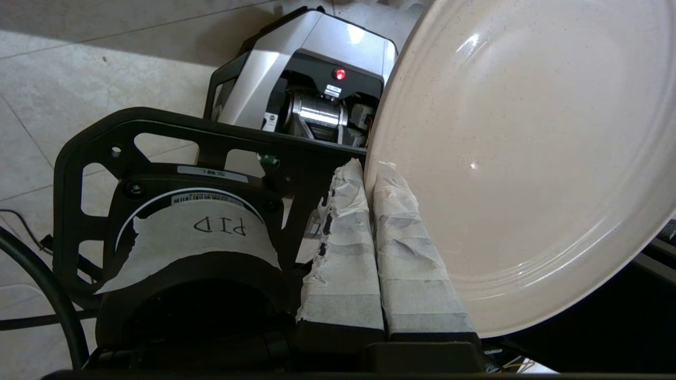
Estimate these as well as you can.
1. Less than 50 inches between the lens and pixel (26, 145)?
Yes.
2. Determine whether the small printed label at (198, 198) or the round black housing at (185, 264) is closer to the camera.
The round black housing.
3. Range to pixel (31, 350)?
47.2 inches.
